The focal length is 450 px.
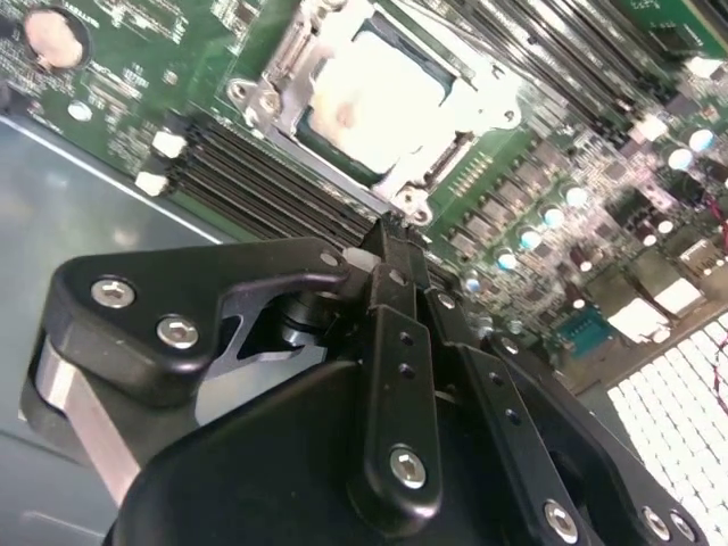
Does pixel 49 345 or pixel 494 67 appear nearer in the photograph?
pixel 49 345

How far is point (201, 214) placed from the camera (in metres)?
0.212

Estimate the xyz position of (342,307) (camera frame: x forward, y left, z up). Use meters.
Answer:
(0.111, 0.005, -0.009)

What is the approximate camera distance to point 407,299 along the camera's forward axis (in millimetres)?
113

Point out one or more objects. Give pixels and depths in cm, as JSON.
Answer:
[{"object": "cpu cover", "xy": [491, 105], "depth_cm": 17.7}]

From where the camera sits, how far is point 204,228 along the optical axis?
0.212 m

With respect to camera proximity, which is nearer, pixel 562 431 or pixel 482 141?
pixel 562 431

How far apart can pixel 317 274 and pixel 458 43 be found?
4.57 inches

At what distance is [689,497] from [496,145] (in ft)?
0.499

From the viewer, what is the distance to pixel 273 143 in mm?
191

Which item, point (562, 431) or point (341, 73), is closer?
point (562, 431)

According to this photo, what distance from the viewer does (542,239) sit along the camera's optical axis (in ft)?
0.697

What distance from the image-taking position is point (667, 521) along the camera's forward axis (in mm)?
78

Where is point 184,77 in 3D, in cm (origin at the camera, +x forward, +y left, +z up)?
(17.9, 7.1, 7.7)

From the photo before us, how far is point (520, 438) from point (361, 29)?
14.6cm

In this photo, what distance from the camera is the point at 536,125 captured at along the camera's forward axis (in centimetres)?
18.3

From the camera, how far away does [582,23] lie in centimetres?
16.1

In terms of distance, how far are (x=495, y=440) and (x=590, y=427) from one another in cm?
3.5
